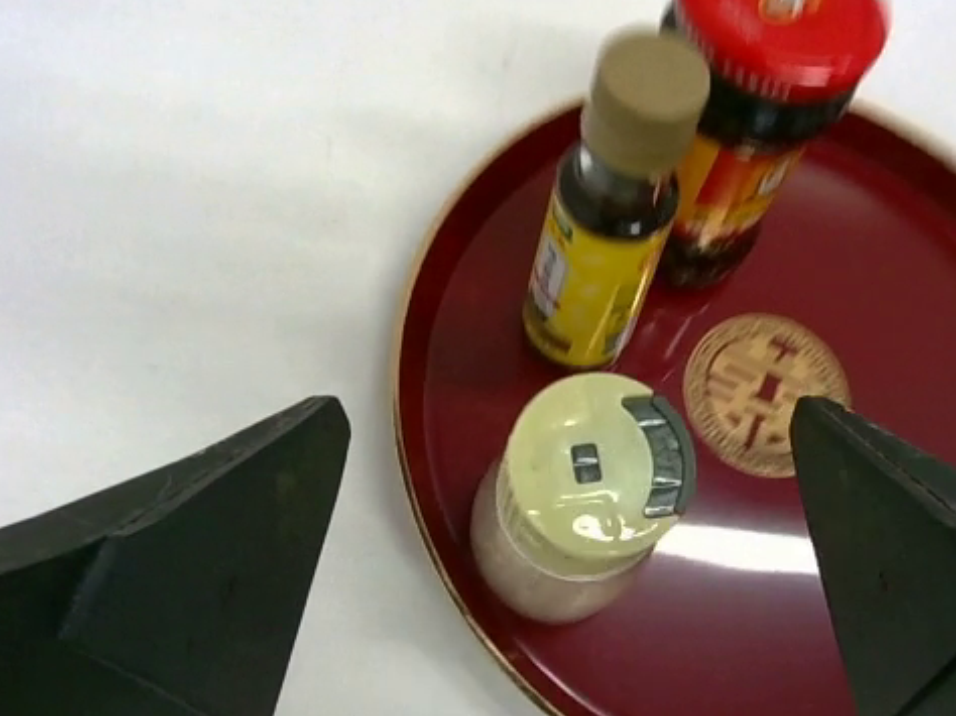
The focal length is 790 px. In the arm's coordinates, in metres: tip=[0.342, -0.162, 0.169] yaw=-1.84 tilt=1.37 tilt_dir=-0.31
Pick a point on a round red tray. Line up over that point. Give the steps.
Round red tray: pixel (928, 358)
Where the gripper would land: (532, 482)
Gap right in the picture: about 0.189 m
Gap up in the picture: about 0.095 m
Picture right, in the arm's axes = (cos(yaw), sin(yaw)) = (cos(-1.84), sin(-1.84)) = (-0.266, -0.964)
Picture up, in the arm's axes = (-sin(yaw), cos(yaw)) = (0.964, -0.266)
Move = gap right * picture right + gap up * picture up = 0.189 * (-0.266, -0.964) + 0.095 * (0.964, -0.266) = (0.041, -0.207) m
New position = tip + move = (0.342, -0.162) + (0.041, -0.207) = (0.383, -0.369) m
Length of the move = sqrt(0.041^2 + (-0.207)^2) = 0.211 m
Lined up to begin with (within 0.02 m)? 0.211 >= 0.02, so no
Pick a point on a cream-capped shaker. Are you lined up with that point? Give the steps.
Cream-capped shaker: pixel (575, 499)
Where the gripper would land: (532, 482)
Gap right in the picture: about 0.011 m
Gap up in the picture: about -0.003 m
Picture right, in the arm's axes = (cos(yaw), sin(yaw)) = (cos(-1.84), sin(-1.84)) = (-0.266, -0.964)
Picture up, in the arm's axes = (-sin(yaw), cos(yaw)) = (0.964, -0.266)
Move = gap right * picture right + gap up * picture up = 0.011 * (-0.266, -0.964) + (-0.003) * (0.964, -0.266) = (-0.006, -0.010) m
New position = tip + move = (0.342, -0.162) + (-0.006, -0.010) = (0.336, -0.172) m
Length of the move = sqrt((-0.006)^2 + (-0.010)^2) = 0.012 m
Lined up (within 0.02 m)? 0.012 < 0.02, so yes
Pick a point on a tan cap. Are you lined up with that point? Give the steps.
Tan cap: pixel (648, 101)
Where the gripper would land: (532, 482)
Gap right in the picture: about 0.018 m
Gap up in the picture: about 0.080 m
Picture right, in the arm's axes = (cos(yaw), sin(yaw)) = (cos(-1.84), sin(-1.84)) = (-0.266, -0.964)
Picture up, in the arm's axes = (-sin(yaw), cos(yaw)) = (0.964, -0.266)
Move = gap right * picture right + gap up * picture up = 0.018 * (-0.266, -0.964) + 0.080 * (0.964, -0.266) = (0.072, -0.039) m
New position = tip + move = (0.342, -0.162) + (0.072, -0.039) = (0.414, -0.201) m
Length of the move = sqrt(0.072^2 + (-0.039)^2) = 0.082 m
Lined up (within 0.02 m)? 0.082 >= 0.02, so no
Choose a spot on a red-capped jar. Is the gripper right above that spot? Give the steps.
Red-capped jar: pixel (777, 75)
Where the gripper would land: (532, 482)
Gap right in the picture: about 0.063 m
Gap up in the picture: about 0.112 m
Picture right, in the arm's axes = (cos(yaw), sin(yaw)) = (cos(-1.84), sin(-1.84)) = (-0.266, -0.964)
Picture up, in the arm's axes = (-sin(yaw), cos(yaw)) = (0.964, -0.266)
Move = gap right * picture right + gap up * picture up = 0.063 * (-0.266, -0.964) + 0.112 * (0.964, -0.266) = (0.091, -0.091) m
New position = tip + move = (0.342, -0.162) + (0.091, -0.091) = (0.433, -0.253) m
Length of the move = sqrt(0.091^2 + (-0.091)^2) = 0.129 m
Lined up (within 0.02 m)? 0.129 >= 0.02, so no
